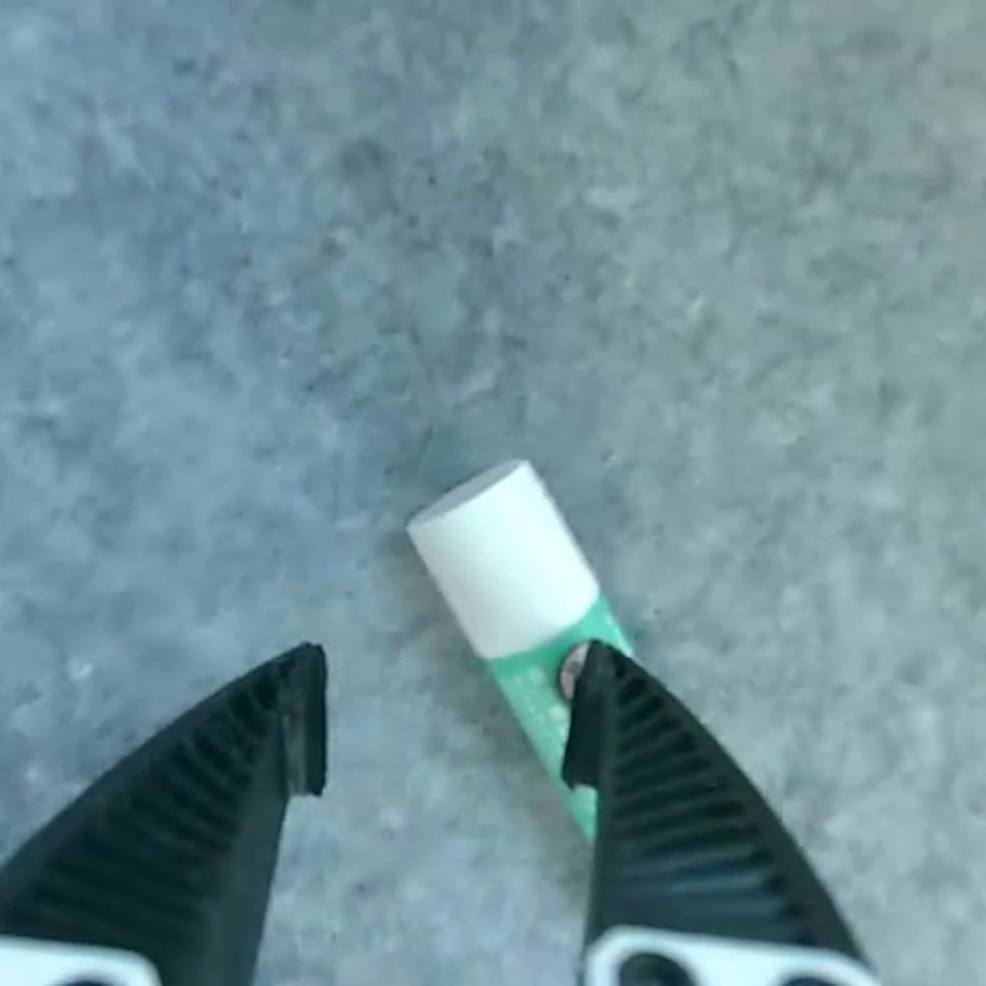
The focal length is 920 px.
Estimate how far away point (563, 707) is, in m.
0.135
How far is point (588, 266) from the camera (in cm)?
13.9
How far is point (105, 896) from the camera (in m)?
0.083
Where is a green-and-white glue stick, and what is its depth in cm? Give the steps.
Location: (502, 555)
Edge pixels: (496, 678), (610, 614)
Size in pixels = sqrt((610 - 496)**2 + (678 - 614)**2) = 131 px
True size ~ 1.9 cm
Distance = focal length * true size / size in pixels = 920 * 1.9 / 131 = 13.3 cm
